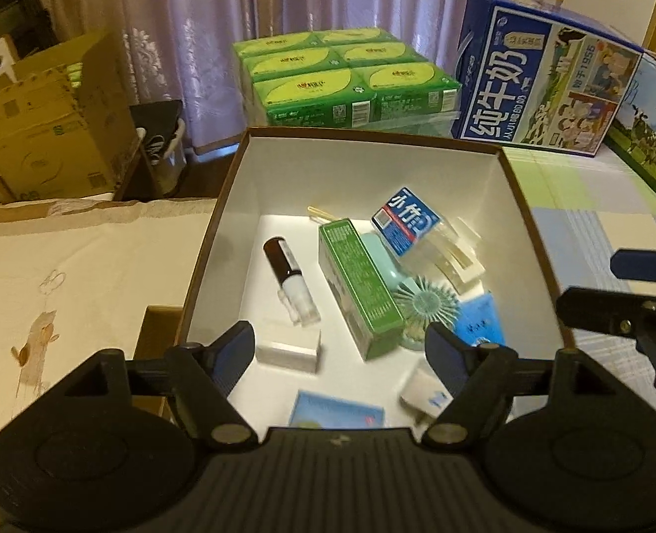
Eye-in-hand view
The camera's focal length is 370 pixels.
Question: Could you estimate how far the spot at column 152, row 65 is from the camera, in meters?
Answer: 1.253 meters

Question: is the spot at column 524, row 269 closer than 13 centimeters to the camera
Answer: no

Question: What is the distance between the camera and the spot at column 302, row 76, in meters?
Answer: 0.414 meters

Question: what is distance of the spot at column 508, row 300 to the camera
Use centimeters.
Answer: 29.5 centimeters

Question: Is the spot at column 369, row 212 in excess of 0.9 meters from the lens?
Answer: no

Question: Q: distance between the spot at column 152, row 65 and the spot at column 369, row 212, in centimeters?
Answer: 139.7 centimeters

